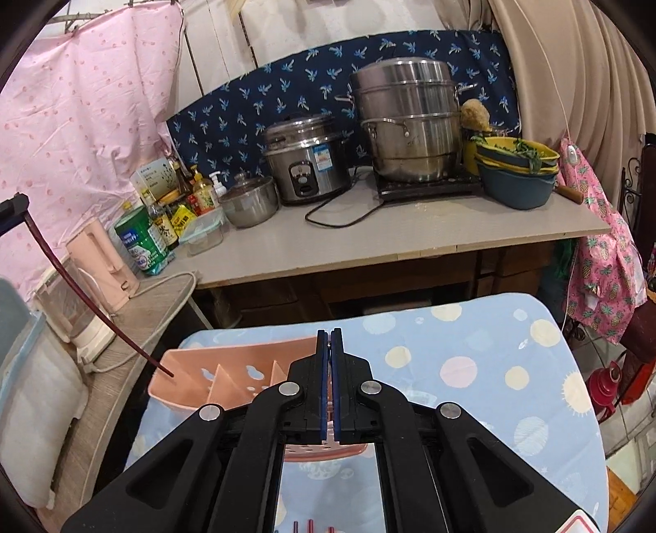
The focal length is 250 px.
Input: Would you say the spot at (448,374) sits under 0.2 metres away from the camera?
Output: No.
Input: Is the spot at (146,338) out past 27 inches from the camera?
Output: No.
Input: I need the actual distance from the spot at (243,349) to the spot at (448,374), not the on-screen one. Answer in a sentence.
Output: The direct distance between the spot at (243,349) and the spot at (448,374) works out to 239 millimetres.
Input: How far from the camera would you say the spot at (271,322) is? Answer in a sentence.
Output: In this image, the depth of the spot at (271,322) is roughly 777 millimetres.
